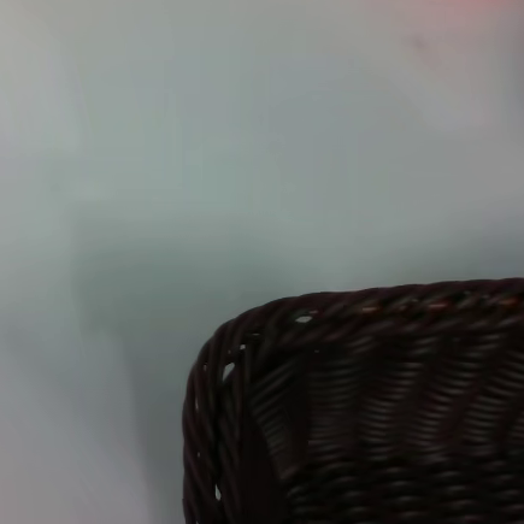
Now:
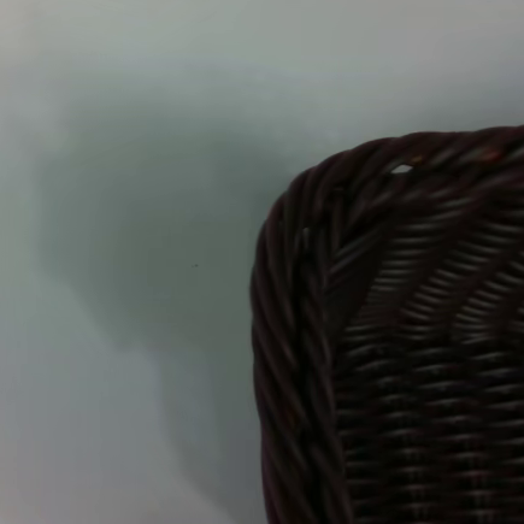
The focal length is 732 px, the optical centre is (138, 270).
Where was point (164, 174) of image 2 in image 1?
[190, 294]
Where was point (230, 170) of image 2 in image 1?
[246, 295]
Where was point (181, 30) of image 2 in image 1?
[211, 182]
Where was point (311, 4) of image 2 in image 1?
[319, 169]
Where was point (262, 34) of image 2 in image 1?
[277, 189]
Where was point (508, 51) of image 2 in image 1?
[484, 215]
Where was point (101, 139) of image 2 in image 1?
[140, 262]
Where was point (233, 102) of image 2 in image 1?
[250, 241]
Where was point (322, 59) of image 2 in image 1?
[326, 212]
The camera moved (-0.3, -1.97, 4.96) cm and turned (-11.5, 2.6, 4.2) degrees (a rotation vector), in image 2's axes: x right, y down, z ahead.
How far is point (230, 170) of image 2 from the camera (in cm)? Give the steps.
Same point in image 1: (246, 295)
Lens distortion: small
Without the rotation = (246, 295) rotated by (11.5, -2.6, -4.2) degrees = (210, 140)
Parallax in y = 140 − 170 = -30 px
Pixels from centre = 140 − 270 = -130 px
Depth = (focal length × move down − pixels from centre × move ahead) / parallax = (732 × (-1.97) − (-130) × 4.96) / (-30) = (-1442.04 − (-644.8)) / (-30) = -797.24 / (-30) = 26.6 cm
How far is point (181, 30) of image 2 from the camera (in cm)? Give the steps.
Same point in image 1: (211, 182)
Lens distortion: small
Without the rotation = (211, 182) rotated by (11.5, -2.6, -4.2) degrees = (168, 24)
Parallax in x = 168 − 181 = -13 px
Pixels from centre = 168 − 138 = 30 px
Depth = (focal length × move right − pixels from centre × move ahead) / parallax = (732 × (-0.3) − 30 × 4.96) / (-13) = (-219.6 − 148.8) / (-13) = -368.4 / (-13) = 28.3 cm
